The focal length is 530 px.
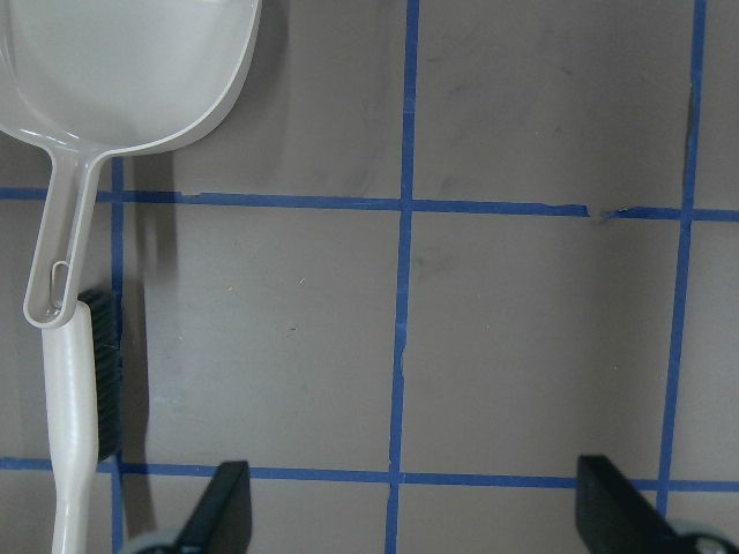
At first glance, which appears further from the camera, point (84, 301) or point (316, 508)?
point (316, 508)

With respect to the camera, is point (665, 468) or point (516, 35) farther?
point (665, 468)

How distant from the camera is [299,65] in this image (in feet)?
1.447

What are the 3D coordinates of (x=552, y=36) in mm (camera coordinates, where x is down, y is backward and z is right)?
(-196, -439, 145)

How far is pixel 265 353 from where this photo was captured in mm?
460

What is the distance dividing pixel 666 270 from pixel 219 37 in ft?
1.385

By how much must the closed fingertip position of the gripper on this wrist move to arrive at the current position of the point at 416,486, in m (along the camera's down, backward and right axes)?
(0.128, -0.310, 0.024)

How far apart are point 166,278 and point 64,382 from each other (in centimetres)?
11.1

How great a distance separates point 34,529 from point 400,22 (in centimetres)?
54.4

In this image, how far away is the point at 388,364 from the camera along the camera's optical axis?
18.15 inches

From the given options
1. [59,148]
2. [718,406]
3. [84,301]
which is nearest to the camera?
[59,148]

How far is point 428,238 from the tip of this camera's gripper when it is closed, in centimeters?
30.8

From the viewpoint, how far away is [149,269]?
45.5 cm

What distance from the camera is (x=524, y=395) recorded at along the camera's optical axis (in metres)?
0.463

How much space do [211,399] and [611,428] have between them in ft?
1.146

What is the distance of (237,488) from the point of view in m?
0.130

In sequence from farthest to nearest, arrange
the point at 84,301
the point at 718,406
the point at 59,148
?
1. the point at 718,406
2. the point at 84,301
3. the point at 59,148

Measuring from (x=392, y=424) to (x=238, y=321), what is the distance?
160mm

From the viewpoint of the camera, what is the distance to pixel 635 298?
456mm

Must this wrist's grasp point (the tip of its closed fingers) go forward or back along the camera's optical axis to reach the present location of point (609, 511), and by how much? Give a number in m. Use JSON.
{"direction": "back", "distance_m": 0.034}

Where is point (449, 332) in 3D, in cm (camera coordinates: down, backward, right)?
(5.1, -45.9, 6.3)

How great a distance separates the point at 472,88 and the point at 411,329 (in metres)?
0.209

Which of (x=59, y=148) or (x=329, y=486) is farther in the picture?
(x=329, y=486)

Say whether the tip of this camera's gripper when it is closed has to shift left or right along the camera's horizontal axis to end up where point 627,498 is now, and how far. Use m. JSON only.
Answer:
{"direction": "right", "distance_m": 0.046}

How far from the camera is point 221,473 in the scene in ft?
0.447

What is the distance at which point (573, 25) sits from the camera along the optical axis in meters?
0.438

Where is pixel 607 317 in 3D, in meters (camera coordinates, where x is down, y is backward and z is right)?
(0.038, -0.458, 0.199)
